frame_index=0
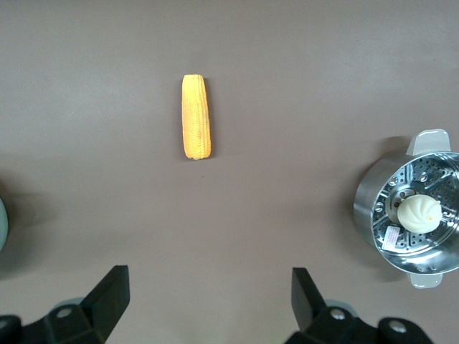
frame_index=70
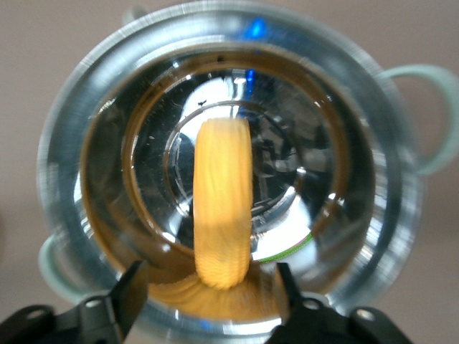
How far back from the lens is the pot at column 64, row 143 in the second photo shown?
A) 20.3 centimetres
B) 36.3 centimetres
A
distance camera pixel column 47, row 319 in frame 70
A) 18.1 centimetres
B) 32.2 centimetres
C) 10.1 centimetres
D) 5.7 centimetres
C
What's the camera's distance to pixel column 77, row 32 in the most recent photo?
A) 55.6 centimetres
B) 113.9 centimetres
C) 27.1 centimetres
C
